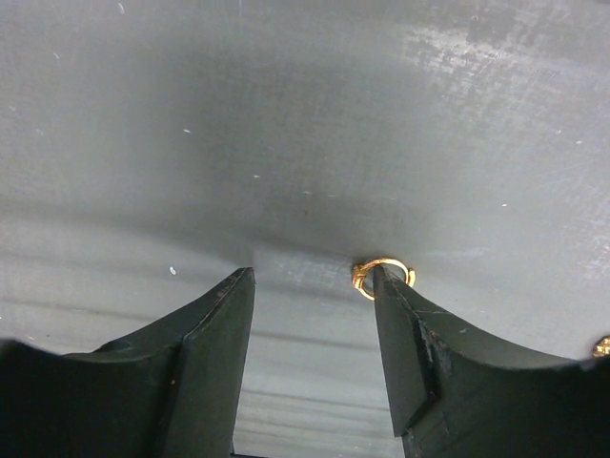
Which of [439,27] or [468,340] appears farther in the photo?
[439,27]

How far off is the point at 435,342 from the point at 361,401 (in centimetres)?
13.5

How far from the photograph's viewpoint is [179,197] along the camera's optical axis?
0.462 ft

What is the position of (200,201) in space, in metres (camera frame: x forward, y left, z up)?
(0.141, 0.041, 0.011)

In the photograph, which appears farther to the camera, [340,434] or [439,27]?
[340,434]

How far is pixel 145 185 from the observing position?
140 millimetres

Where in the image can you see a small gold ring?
(359, 277)

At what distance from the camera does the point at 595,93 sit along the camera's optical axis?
0.109 metres

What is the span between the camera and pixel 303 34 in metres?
0.108

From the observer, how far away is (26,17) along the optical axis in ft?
0.371

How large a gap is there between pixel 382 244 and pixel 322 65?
0.068m

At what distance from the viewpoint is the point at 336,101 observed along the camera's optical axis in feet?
0.385

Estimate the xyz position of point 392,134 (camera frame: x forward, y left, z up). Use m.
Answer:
(0.121, -0.027, 0.031)

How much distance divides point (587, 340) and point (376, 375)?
93 mm

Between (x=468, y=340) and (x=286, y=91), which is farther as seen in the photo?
(x=286, y=91)

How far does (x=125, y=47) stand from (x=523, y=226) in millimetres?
147

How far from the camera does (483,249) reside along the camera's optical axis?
0.459ft

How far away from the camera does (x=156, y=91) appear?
0.121 metres
